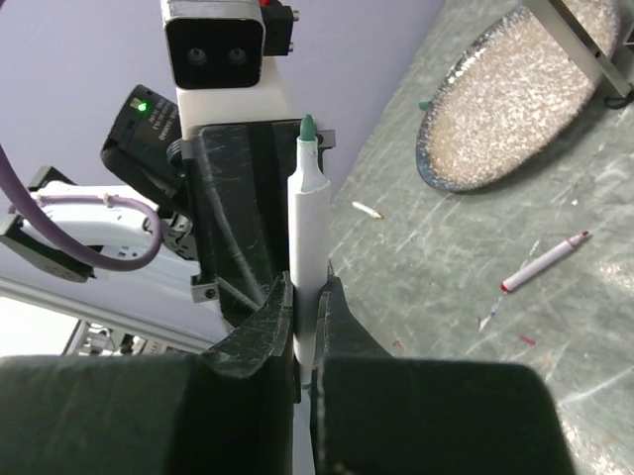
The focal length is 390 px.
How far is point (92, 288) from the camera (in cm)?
77.4
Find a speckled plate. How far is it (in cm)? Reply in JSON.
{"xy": [513, 91], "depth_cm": 46.7}
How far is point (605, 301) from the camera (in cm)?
29.1
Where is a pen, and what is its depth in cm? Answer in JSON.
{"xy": [565, 247], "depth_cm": 33.0}
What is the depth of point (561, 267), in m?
0.333
